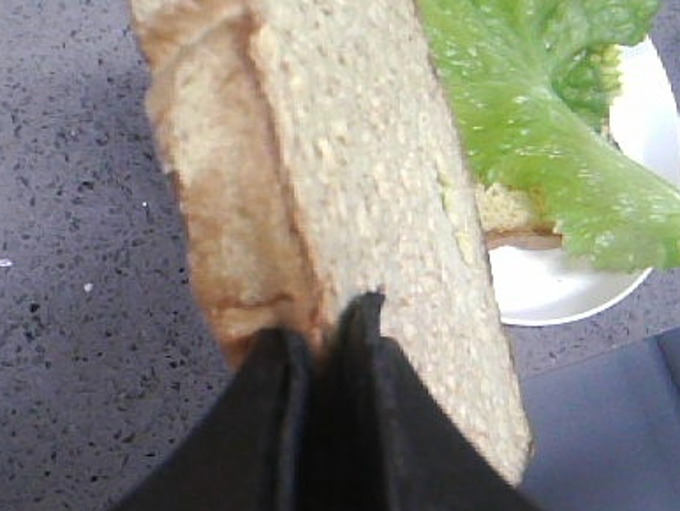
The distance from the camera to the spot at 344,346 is 12.1cm.
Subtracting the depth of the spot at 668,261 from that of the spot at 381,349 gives -18.6cm.
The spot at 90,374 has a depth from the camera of 25.4cm.
